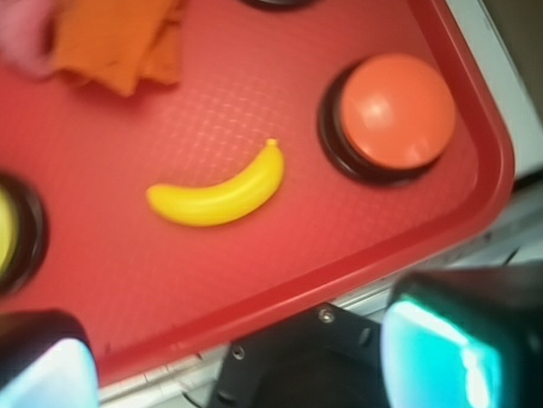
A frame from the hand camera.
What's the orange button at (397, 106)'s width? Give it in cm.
Approx. 7.0 centimeters.
